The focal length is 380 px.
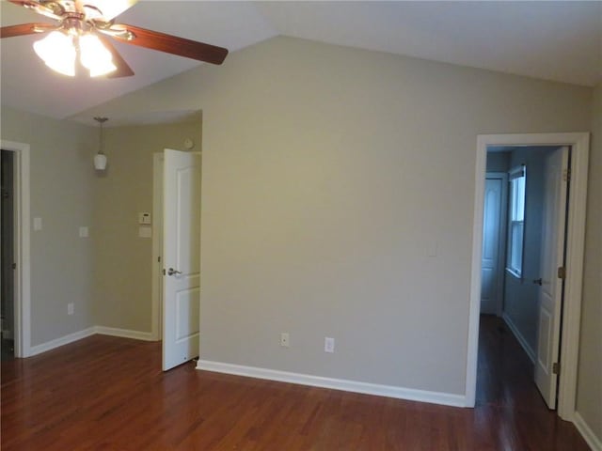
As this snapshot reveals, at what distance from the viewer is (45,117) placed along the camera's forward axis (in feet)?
12.5

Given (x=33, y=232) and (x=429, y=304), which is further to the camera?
(x=33, y=232)

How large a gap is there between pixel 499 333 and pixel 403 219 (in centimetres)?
284

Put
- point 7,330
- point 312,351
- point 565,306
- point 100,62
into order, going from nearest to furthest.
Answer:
point 100,62, point 565,306, point 312,351, point 7,330

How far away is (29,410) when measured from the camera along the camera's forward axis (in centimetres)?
279

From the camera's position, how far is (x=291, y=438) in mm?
2516

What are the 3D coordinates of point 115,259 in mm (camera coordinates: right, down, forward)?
(-2115, 391, 4383)

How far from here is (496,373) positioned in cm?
358

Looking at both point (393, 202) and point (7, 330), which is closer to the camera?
point (393, 202)

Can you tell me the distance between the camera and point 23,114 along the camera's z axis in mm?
3592

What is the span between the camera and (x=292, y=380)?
3.32 m

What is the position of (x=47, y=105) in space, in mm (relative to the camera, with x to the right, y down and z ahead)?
(-2380, -1126, 3613)

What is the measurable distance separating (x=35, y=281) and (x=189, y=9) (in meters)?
2.97

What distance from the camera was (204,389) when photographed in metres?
3.17

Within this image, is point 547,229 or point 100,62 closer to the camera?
point 100,62

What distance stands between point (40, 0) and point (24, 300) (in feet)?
10.2

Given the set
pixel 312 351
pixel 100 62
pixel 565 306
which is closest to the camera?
pixel 100 62

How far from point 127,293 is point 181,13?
3.01 m

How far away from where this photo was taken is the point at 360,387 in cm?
316

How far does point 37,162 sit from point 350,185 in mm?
3046

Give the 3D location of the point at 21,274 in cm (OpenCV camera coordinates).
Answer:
(-267, 47, 367)

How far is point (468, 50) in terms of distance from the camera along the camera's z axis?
2.59 m

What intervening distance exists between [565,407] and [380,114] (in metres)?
2.55
